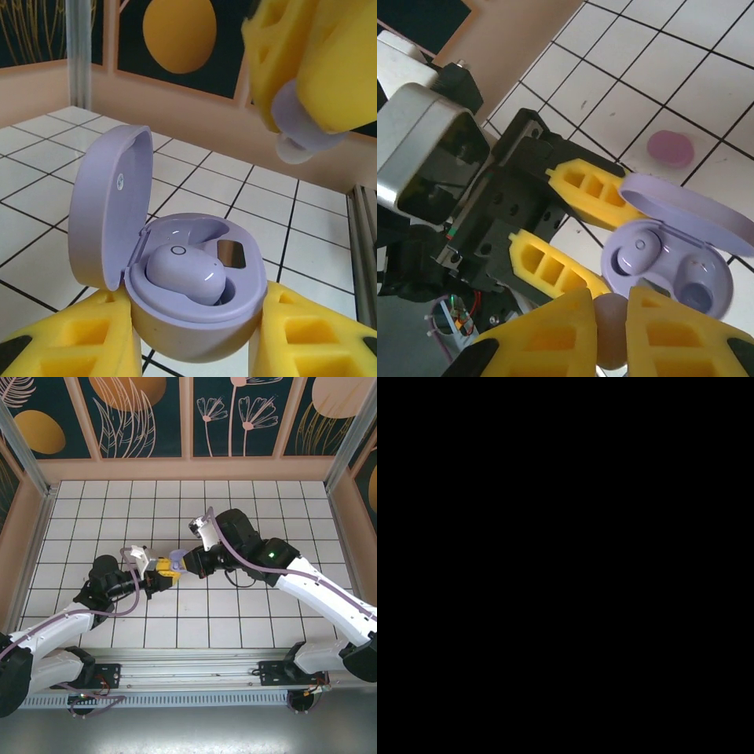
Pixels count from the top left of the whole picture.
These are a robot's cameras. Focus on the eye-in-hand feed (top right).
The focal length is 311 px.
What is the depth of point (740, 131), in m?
0.374
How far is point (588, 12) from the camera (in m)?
0.583
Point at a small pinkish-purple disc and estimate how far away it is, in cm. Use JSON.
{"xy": [670, 148], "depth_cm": 38.3}
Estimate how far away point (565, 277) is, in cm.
14.1
